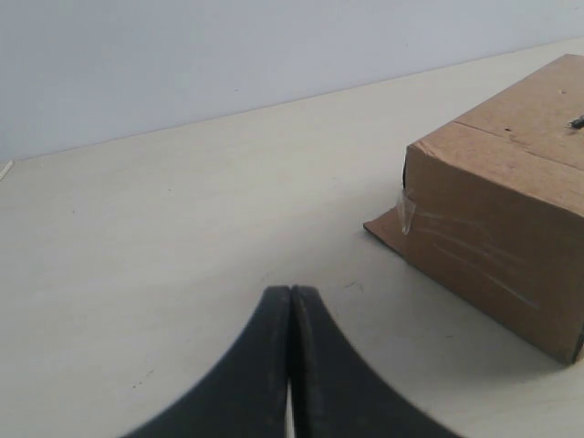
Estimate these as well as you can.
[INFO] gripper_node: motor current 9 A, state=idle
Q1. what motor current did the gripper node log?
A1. 9 A

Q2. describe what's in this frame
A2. A brown cardboard box sits on the right of a pale, mostly empty surface, with a dark pointed shape poking in from the bottom edge.

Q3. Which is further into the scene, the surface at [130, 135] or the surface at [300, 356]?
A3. surface at [130, 135]

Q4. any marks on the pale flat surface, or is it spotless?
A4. small dark scuffs and specks

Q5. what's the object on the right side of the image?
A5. a cardboard box

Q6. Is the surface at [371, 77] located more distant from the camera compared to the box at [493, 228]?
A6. yes

